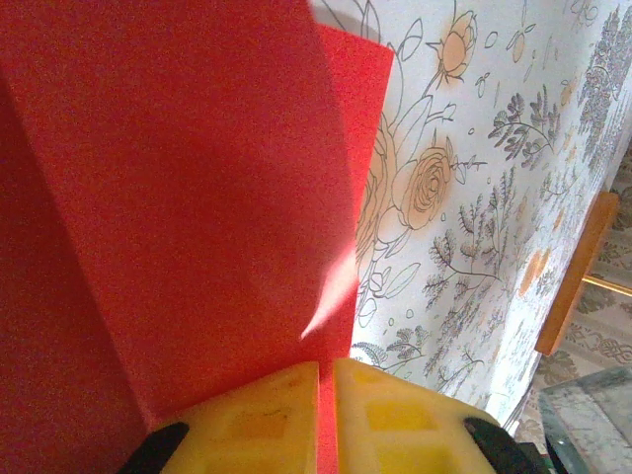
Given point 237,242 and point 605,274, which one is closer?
point 237,242

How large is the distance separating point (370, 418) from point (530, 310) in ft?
1.127

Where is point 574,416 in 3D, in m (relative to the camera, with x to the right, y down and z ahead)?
(0.058, 0.041, 0.087)

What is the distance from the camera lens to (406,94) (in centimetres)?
9.3

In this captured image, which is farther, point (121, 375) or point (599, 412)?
point (599, 412)

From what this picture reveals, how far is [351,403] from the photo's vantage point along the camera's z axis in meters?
0.069

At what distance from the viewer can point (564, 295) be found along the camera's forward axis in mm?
476

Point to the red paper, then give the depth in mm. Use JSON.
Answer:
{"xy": [197, 197], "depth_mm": 59}

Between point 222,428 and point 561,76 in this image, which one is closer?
point 222,428

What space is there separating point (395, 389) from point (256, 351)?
29 mm

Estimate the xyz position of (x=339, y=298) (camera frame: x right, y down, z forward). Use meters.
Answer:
(0.005, 0.015, 0.095)

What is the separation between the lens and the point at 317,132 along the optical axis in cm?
7.1

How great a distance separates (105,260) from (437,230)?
4.28 inches

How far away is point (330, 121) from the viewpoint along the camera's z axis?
0.072m

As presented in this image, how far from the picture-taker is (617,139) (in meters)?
0.418

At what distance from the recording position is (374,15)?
76 mm

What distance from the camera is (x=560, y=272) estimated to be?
0.435 metres

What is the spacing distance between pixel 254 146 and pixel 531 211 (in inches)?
8.56
